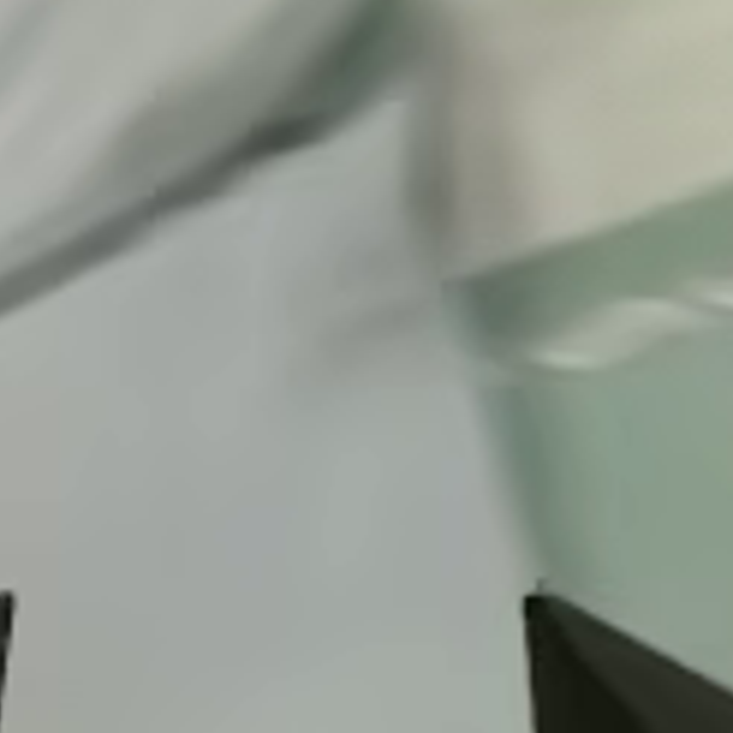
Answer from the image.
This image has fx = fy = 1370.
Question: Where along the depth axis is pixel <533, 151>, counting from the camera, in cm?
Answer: about 26.3 cm

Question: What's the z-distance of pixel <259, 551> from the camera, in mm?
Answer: about 306 mm

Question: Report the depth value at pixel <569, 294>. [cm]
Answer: about 26.4 cm

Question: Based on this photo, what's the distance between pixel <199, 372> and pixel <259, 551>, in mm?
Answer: about 43 mm

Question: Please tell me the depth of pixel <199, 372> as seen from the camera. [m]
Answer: about 0.307 m

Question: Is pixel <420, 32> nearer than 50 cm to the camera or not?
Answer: yes

